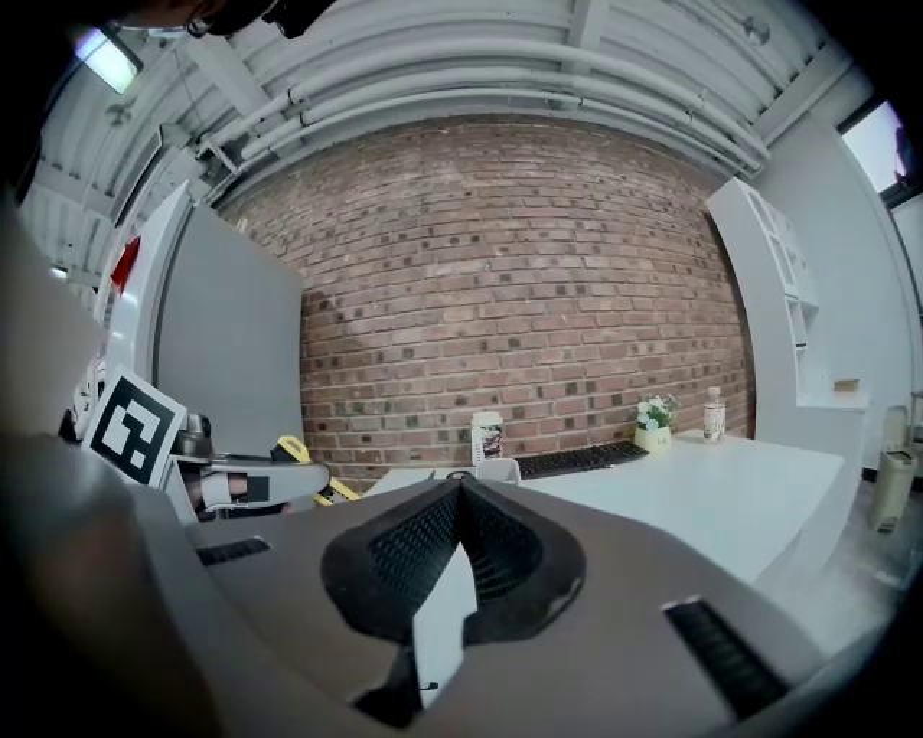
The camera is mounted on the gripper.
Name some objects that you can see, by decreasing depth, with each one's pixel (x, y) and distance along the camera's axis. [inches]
- white plastic container: [486, 431], 21.9 in
- black keyboard: [606, 456], 21.7 in
- potted plant: [655, 414], 20.0 in
- white plastic container: [505, 470], 18.7 in

